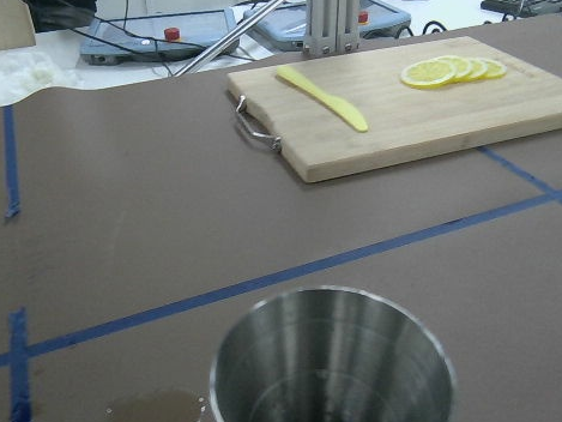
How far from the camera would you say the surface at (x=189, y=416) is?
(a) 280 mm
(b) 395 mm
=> a
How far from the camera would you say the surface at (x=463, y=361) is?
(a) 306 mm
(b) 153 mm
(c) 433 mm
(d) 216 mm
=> a
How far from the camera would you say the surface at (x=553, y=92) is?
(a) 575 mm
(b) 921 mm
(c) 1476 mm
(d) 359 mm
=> a
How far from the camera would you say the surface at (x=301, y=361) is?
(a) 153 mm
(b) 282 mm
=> a
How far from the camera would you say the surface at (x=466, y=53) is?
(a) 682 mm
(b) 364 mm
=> a
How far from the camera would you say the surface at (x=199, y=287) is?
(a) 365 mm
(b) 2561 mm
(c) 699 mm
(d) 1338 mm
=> a
